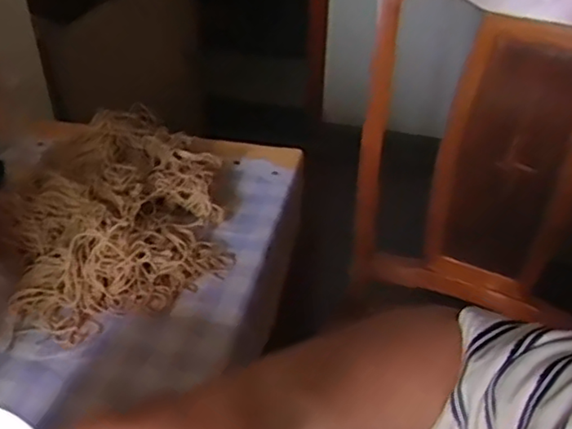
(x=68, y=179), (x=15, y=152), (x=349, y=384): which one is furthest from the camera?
(x=15, y=152)

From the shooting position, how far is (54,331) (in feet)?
1.966

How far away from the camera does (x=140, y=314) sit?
0.623m

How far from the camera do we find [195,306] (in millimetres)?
644

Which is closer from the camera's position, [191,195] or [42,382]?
[42,382]

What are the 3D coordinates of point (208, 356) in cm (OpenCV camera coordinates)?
(-7.1, 13.0, 57.5)

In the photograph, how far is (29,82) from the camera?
1197 millimetres

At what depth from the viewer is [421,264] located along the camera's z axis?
105.3 cm

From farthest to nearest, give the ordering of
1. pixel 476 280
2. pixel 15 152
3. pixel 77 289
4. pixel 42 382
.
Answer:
1. pixel 476 280
2. pixel 15 152
3. pixel 77 289
4. pixel 42 382

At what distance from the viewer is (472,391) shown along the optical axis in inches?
14.66

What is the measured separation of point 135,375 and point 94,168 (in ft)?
0.881

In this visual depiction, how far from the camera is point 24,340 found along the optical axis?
0.590 meters

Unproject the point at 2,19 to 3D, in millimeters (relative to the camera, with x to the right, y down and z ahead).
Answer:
(-513, -351, 1127)

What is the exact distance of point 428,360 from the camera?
40.0 centimetres

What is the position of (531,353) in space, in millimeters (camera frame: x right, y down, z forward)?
(142, 81, 369)

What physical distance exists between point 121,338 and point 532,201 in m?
0.759

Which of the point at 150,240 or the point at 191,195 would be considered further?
the point at 191,195

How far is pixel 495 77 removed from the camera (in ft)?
3.144

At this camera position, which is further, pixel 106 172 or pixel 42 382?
pixel 106 172

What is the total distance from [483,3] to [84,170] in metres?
0.611

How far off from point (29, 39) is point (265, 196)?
2.124ft

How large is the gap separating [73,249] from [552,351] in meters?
0.448

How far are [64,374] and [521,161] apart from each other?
0.711m
